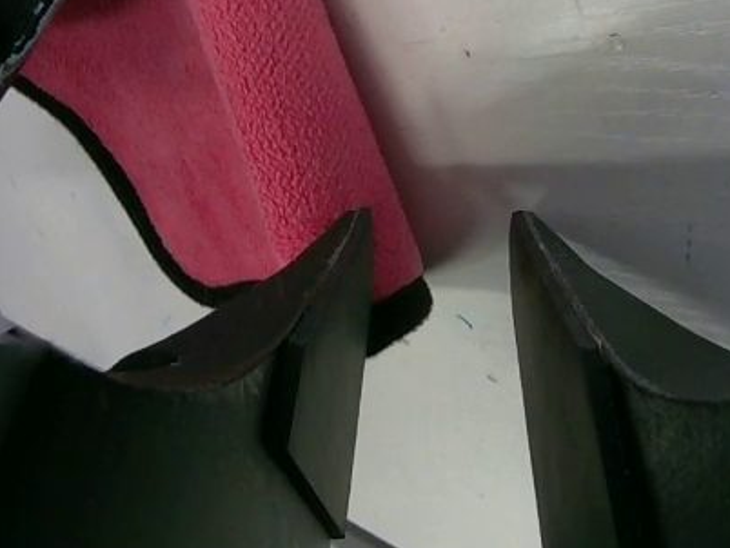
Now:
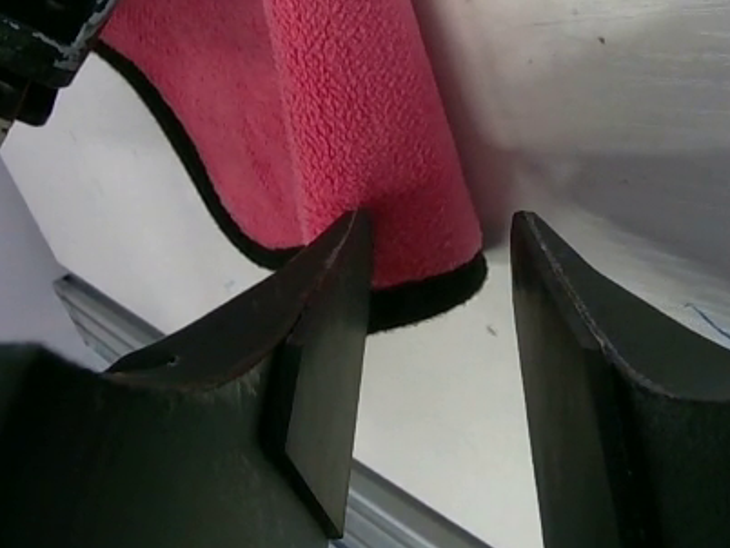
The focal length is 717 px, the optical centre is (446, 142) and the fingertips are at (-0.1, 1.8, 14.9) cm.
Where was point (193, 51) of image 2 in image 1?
[131, 97]
